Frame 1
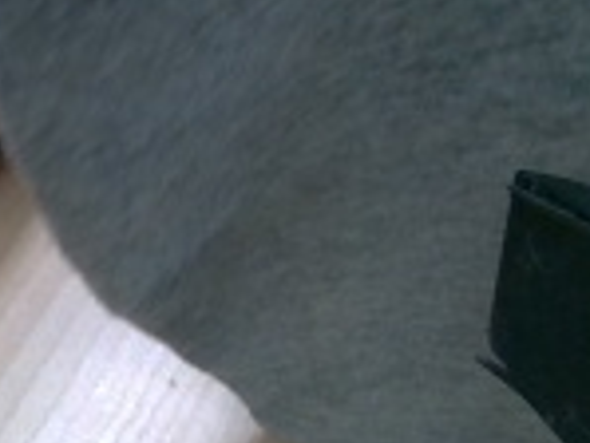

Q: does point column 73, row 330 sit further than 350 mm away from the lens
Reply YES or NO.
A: NO
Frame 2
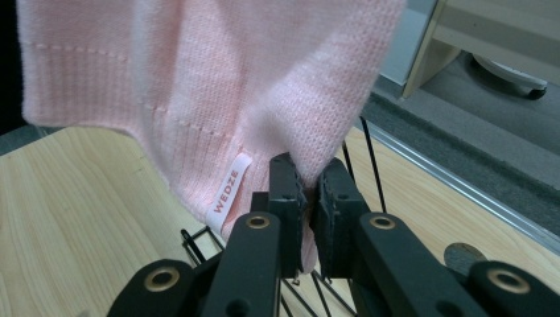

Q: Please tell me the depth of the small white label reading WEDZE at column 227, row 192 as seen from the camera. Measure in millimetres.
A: 145
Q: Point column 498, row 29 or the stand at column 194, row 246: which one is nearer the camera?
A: stand at column 194, row 246
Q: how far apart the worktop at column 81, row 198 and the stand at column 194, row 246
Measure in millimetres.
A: 180
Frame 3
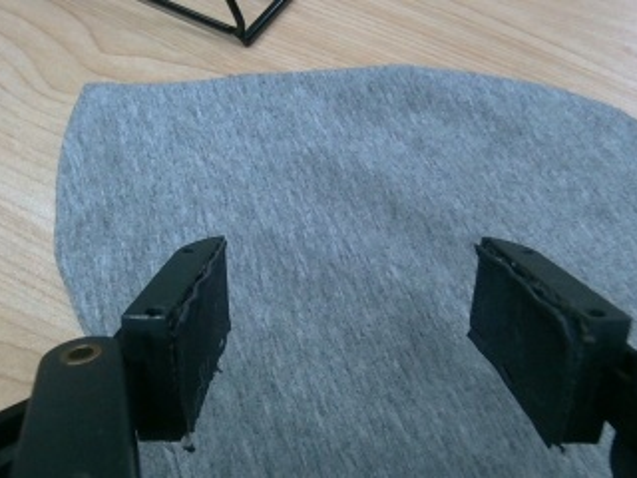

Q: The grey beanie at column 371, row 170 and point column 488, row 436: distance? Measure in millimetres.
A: 86
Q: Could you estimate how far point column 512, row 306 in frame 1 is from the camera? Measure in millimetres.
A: 104
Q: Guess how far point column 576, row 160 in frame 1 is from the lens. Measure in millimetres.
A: 145
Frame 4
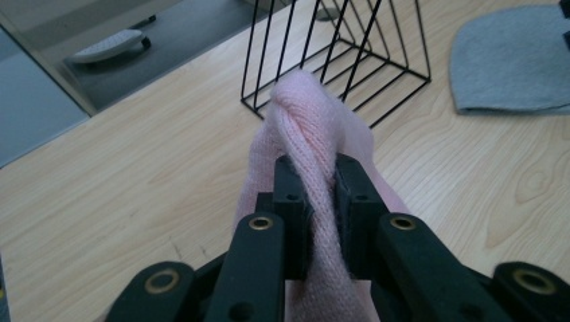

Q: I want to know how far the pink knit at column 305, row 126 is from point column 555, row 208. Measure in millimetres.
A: 277
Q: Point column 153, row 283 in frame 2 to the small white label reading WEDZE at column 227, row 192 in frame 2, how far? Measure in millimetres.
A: 91
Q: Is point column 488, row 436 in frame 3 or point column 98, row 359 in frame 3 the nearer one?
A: point column 98, row 359 in frame 3
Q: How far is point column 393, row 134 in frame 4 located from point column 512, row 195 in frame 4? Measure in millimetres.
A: 123
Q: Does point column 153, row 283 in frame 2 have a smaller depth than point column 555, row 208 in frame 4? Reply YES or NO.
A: YES
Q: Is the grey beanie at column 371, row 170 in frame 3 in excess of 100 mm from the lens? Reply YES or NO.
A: YES
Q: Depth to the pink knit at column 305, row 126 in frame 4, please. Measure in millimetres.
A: 100
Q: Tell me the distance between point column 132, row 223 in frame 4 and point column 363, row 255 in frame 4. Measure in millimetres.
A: 295
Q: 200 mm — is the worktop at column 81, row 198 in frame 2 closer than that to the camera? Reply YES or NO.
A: NO
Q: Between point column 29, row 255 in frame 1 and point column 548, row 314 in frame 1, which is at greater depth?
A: point column 29, row 255 in frame 1
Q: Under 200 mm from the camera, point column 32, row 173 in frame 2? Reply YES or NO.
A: NO
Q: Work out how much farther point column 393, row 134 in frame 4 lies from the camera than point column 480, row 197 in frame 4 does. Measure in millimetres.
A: 59
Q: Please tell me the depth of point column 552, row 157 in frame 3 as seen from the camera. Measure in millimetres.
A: 150
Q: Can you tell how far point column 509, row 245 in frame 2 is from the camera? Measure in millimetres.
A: 338
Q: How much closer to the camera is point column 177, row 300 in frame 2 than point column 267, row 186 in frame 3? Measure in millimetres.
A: 90
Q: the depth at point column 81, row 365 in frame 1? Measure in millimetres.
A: 250
